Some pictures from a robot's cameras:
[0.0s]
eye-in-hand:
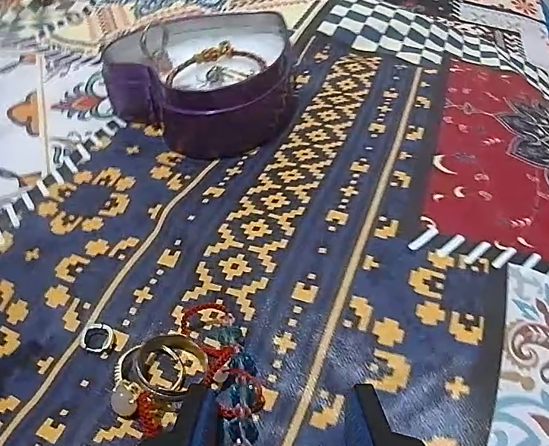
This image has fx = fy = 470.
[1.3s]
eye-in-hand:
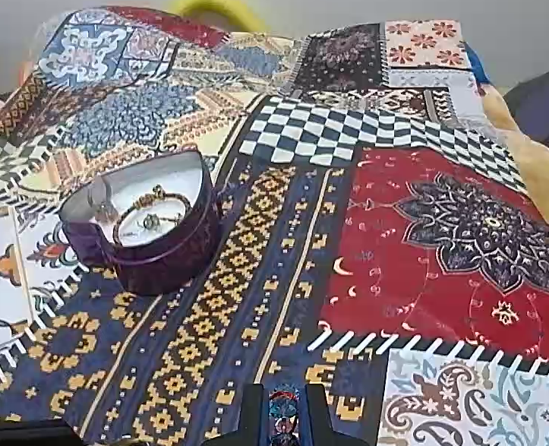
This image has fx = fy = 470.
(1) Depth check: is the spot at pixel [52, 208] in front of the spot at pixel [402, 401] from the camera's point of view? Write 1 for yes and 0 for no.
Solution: 0
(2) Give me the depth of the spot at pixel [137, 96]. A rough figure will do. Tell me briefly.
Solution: The depth of the spot at pixel [137, 96] is 432mm.
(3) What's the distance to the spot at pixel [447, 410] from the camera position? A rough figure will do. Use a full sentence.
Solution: The z-distance from the camera to the spot at pixel [447, 410] is 163mm.
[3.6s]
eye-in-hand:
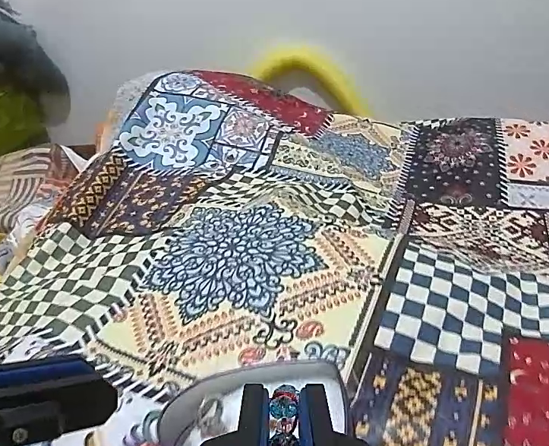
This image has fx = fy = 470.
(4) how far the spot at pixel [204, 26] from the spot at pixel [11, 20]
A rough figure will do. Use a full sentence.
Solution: In the real scene, the spot at pixel [204, 26] and the spot at pixel [11, 20] are separated by 736mm, point to point.
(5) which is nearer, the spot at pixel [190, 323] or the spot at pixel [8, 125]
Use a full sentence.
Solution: Comparing how far the spot at pixel [190, 323] and the spot at pixel [8, 125] are from the camera, the nearer is the spot at pixel [190, 323].
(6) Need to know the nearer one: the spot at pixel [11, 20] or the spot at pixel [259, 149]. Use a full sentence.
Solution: Looking at the spot at pixel [11, 20] and the spot at pixel [259, 149], what sits nearer the lens is the spot at pixel [259, 149].
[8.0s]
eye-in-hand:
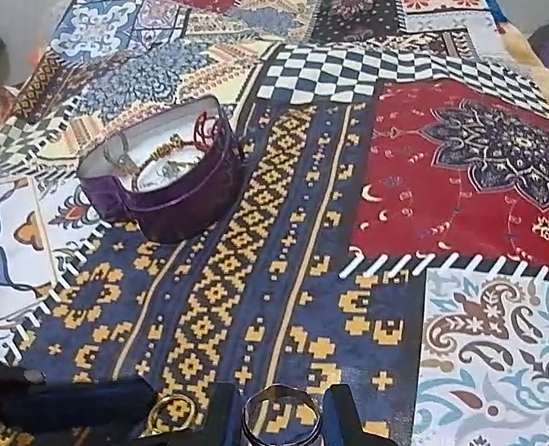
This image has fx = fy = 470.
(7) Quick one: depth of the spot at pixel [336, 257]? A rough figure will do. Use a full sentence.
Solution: Seen from the camera, the spot at pixel [336, 257] lies at a depth of 202mm.
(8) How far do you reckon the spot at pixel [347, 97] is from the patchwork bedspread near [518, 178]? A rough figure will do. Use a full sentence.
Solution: Taking depth into account, the spot at pixel [347, 97] and the patchwork bedspread near [518, 178] are 145mm apart.
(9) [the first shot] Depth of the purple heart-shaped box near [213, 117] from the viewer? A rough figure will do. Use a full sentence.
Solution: The distance between the lens and the purple heart-shaped box near [213, 117] is 192mm.
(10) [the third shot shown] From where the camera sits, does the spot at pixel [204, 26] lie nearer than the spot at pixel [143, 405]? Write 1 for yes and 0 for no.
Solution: 0
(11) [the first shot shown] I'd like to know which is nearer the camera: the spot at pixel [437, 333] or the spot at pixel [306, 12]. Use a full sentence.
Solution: Looking at the spot at pixel [437, 333] and the spot at pixel [306, 12], the camera sits closer to the spot at pixel [437, 333].
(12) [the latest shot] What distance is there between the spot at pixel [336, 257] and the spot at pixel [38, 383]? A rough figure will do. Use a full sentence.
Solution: The spot at pixel [336, 257] and the spot at pixel [38, 383] sit about 131mm from each other.
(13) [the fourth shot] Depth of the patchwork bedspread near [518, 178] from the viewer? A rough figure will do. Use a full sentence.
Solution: From where the picture was taken, the patchwork bedspread near [518, 178] is about 216mm away.
